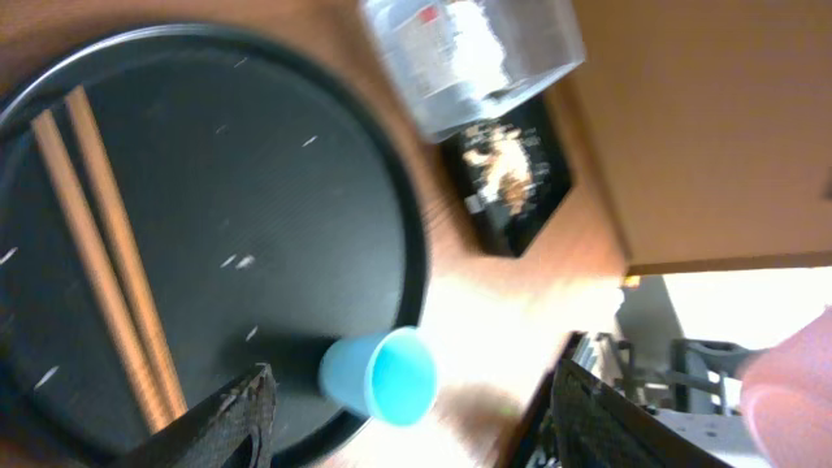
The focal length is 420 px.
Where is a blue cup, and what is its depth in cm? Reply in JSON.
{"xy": [399, 372], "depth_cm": 37.5}
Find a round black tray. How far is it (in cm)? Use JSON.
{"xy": [261, 176], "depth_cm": 36.0}
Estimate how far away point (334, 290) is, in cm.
39.6
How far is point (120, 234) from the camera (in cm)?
28.1
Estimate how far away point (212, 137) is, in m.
0.335
